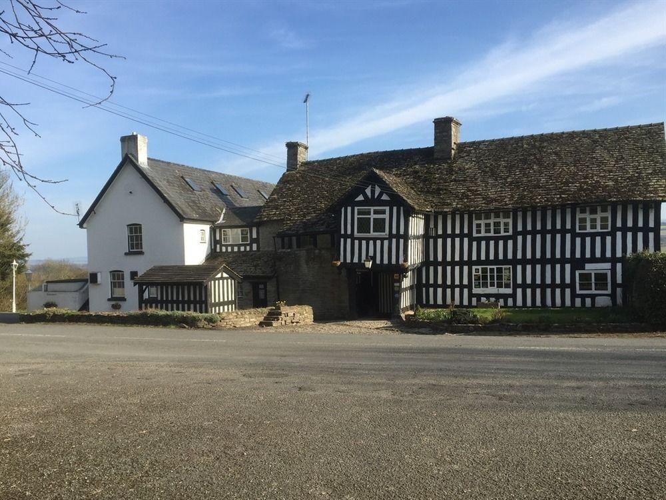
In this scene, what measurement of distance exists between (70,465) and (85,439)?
84cm

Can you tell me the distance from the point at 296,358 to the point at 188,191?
21.4 m

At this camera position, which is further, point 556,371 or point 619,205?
point 619,205

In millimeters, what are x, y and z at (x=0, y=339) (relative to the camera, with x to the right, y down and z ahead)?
(-10682, 2882, 18172)

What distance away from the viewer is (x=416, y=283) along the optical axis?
2636 centimetres

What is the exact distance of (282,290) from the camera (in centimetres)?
2773

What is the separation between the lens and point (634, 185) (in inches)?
903

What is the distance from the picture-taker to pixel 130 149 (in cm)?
3080

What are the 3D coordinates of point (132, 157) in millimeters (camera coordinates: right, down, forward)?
(-10869, -5010, 30672)

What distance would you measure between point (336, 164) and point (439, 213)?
26.6 ft

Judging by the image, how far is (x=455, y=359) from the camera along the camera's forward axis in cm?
1190

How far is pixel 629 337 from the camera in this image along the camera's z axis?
16.9 metres

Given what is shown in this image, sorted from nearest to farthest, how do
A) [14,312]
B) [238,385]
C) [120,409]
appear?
[120,409]
[238,385]
[14,312]

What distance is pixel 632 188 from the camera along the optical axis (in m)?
22.8

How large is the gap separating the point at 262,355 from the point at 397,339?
5.11m

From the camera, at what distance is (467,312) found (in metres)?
20.2

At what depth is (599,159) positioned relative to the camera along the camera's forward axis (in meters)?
25.0

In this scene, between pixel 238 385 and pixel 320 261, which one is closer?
pixel 238 385

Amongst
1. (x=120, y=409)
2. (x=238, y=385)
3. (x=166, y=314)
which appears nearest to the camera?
(x=120, y=409)

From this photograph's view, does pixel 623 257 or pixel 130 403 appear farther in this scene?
pixel 623 257

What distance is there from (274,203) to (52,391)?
21.7 meters

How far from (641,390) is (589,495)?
441 cm

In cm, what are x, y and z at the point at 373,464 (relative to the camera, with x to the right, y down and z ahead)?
(40, 210, 554)
